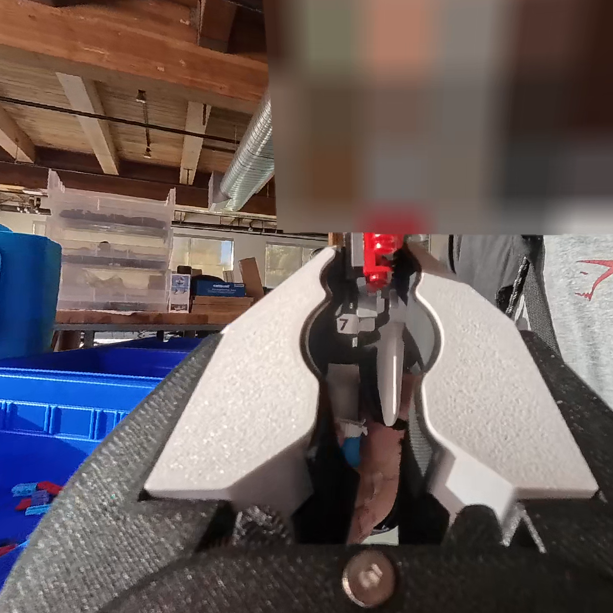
depth at pixel (88, 60) (m) = 3.50
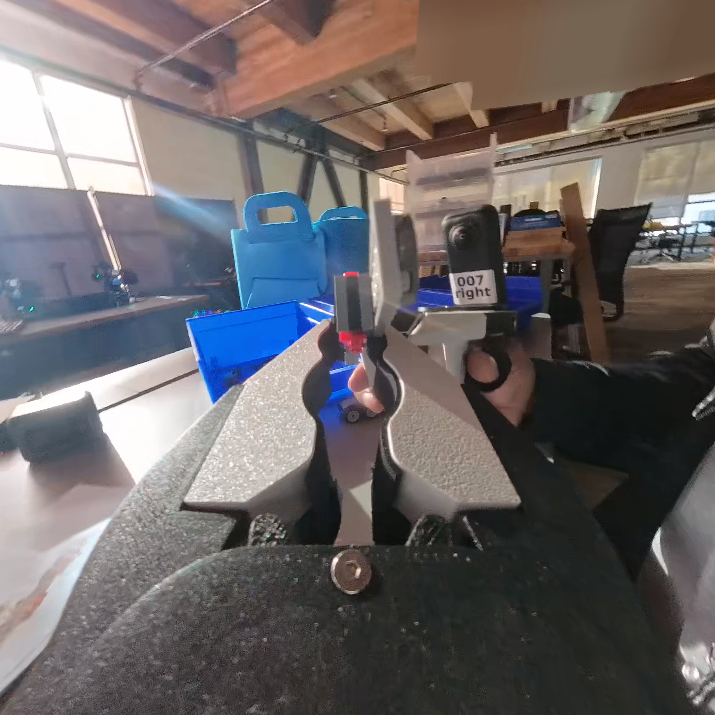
depth at pixel (158, 211) (m) = 3.81
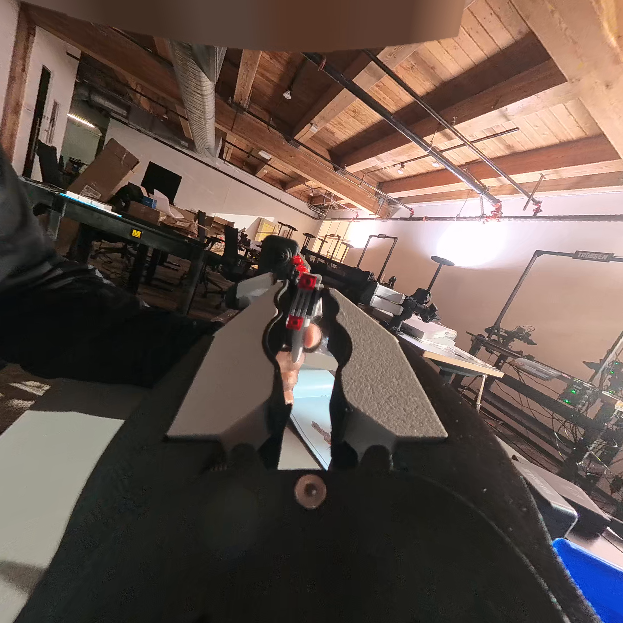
depth at pixel (591, 486) (m) = 2.11
